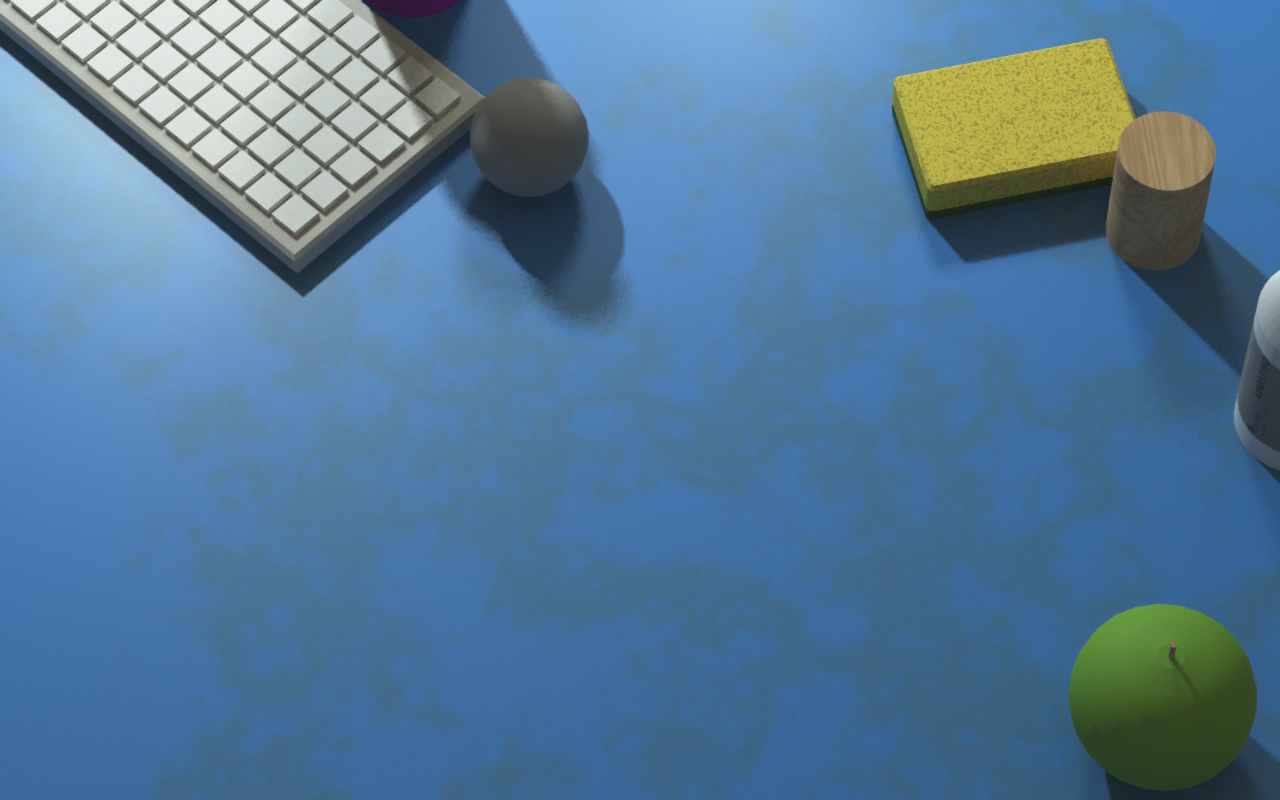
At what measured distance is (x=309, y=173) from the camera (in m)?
1.72

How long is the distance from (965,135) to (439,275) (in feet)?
0.85

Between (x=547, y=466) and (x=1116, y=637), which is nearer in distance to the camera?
(x=1116, y=637)

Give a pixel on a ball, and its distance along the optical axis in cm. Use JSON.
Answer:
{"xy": [529, 137], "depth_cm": 168.8}

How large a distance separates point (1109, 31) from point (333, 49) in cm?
38.3

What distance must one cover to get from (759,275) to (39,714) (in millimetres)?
396

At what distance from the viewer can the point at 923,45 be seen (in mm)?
1776

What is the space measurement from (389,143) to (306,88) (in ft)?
0.18

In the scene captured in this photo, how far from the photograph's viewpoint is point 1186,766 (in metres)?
1.51

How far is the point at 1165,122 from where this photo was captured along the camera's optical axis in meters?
1.67

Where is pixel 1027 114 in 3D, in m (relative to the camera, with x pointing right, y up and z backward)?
(0.186, 0.137, -1.719)

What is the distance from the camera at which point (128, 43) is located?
5.796ft

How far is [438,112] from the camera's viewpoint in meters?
1.74

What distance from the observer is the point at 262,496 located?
164.7 cm

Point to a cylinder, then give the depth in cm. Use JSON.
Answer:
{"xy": [1160, 190], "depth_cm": 164.7}

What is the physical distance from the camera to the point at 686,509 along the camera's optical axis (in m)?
1.64

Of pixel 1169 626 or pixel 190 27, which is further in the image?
pixel 190 27

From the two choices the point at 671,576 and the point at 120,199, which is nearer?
the point at 671,576

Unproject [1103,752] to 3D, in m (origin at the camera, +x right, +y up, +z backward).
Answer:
(0.196, -0.149, -1.521)
